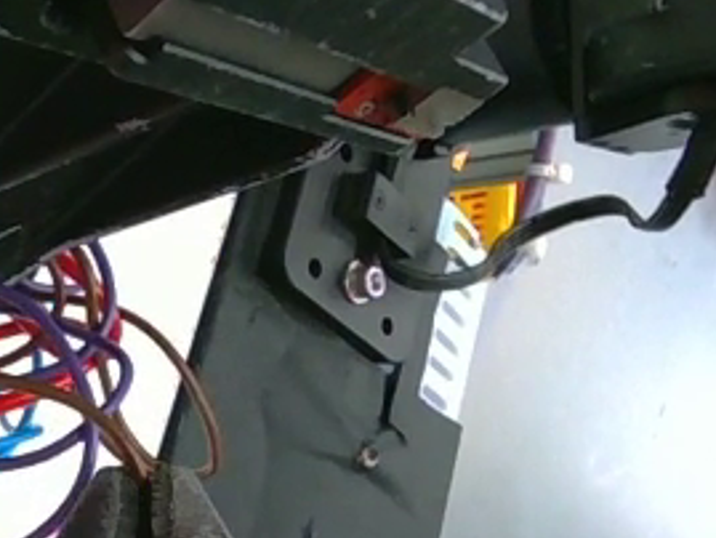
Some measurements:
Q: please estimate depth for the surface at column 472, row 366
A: ~430 millimeters.
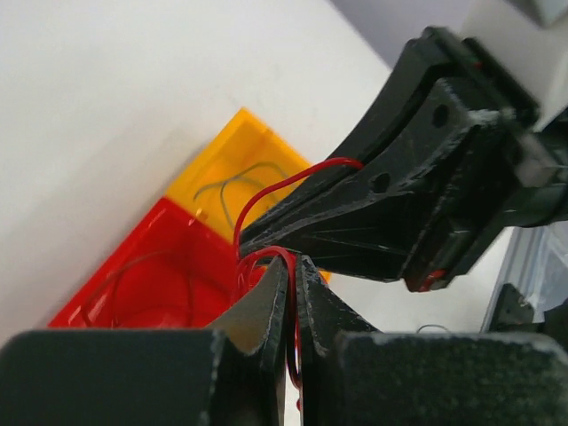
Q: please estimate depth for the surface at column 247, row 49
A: ~511 millimeters.
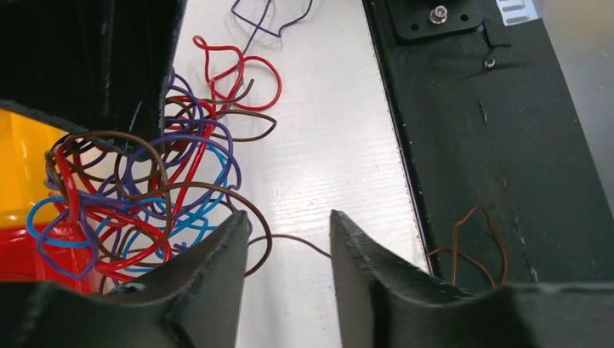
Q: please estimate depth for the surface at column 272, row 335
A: ~255 millimeters.
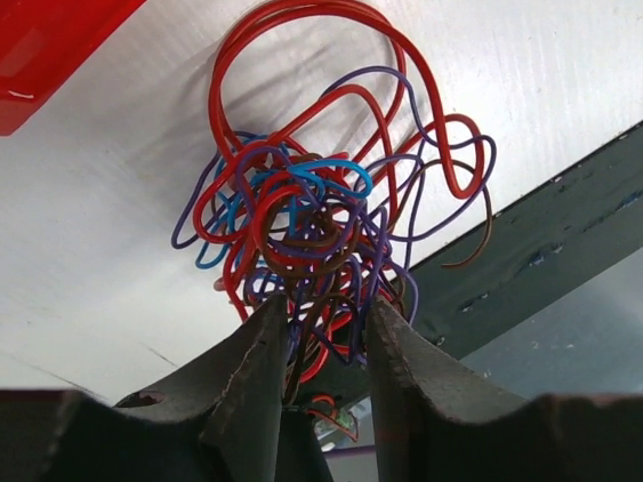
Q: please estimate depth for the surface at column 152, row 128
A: ~182 millimeters.
